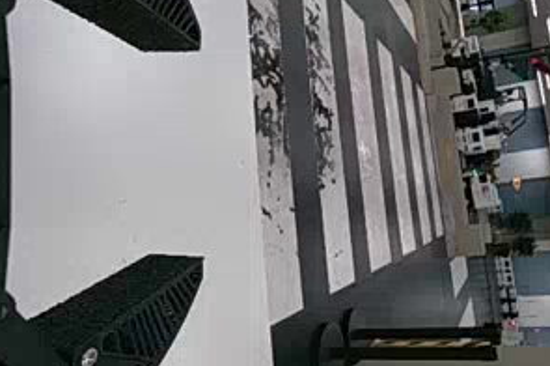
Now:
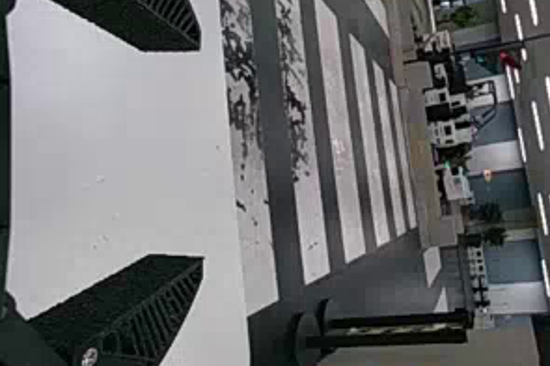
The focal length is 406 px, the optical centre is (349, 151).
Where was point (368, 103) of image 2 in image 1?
[395, 109]
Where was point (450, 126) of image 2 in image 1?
[478, 132]
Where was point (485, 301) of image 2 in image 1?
[513, 313]
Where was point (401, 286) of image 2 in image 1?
[427, 297]
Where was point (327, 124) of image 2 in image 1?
[353, 130]
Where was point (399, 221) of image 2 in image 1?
[426, 229]
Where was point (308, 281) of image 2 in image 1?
[333, 289]
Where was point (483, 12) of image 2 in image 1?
[513, 16]
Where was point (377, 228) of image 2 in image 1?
[403, 236]
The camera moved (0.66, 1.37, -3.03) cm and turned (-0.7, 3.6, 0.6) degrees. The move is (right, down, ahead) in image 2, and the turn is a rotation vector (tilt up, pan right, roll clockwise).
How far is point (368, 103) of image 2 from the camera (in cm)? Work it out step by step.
Same point in image 1: (395, 109)
Lens distortion: small
Without the rotation = (395, 109) rotated by (0.7, -3.6, -0.6) degrees = (369, 104)
Shift in x = 369 − 368 = 1 px, too small to triangulate
Estimated depth ≈ 457.5 cm
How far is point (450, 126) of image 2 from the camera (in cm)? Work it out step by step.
Same point in image 1: (478, 132)
Lens distortion: small
Without the rotation = (478, 132) rotated by (0.7, -3.6, -0.6) degrees = (450, 126)
Shift in x = 450 − 450 = 0 px, too small to triangulate
Estimated depth ≈ 918.9 cm
